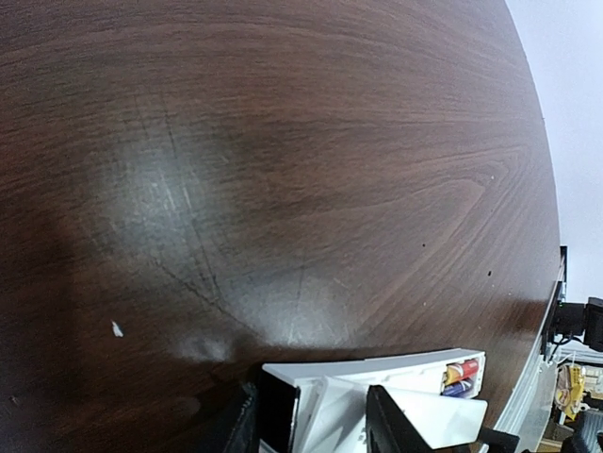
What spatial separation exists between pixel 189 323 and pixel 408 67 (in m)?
0.174

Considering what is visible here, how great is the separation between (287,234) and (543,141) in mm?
589

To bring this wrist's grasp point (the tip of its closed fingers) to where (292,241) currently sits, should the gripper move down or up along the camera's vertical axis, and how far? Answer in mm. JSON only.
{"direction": "up", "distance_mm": 51}

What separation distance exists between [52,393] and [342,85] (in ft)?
0.503

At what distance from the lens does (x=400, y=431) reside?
2.53 inches

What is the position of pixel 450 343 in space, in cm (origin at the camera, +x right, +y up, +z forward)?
(9.2, -7.1, 18.6)

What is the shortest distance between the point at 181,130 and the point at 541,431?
1020mm

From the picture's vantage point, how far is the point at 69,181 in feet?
0.215

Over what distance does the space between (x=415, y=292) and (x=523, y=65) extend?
0.551 meters

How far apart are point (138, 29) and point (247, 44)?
0.129ft

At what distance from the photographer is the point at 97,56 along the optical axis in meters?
0.067

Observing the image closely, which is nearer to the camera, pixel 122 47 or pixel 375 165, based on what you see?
pixel 122 47

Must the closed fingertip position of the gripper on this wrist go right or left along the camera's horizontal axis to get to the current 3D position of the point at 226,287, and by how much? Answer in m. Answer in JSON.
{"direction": "left", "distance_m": 0.027}

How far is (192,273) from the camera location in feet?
0.287

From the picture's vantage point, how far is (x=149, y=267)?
0.080 m

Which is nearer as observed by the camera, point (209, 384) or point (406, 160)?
point (209, 384)

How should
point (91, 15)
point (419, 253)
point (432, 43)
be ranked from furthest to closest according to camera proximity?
point (432, 43) → point (419, 253) → point (91, 15)

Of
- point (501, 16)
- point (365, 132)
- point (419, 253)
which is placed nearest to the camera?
point (365, 132)

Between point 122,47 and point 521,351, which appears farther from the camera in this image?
point 521,351

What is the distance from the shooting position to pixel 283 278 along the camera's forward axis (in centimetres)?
10.7

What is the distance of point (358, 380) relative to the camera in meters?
0.099

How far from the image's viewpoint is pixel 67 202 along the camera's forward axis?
0.065 meters

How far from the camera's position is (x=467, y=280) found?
0.658 feet

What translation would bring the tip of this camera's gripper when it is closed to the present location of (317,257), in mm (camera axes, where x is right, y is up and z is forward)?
(2, 45, 24)

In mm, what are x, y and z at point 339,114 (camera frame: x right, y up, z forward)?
(12, 51, 126)

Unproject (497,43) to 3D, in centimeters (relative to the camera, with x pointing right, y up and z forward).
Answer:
(25.3, 25.7, 32.1)

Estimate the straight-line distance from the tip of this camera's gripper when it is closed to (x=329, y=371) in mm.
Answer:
11
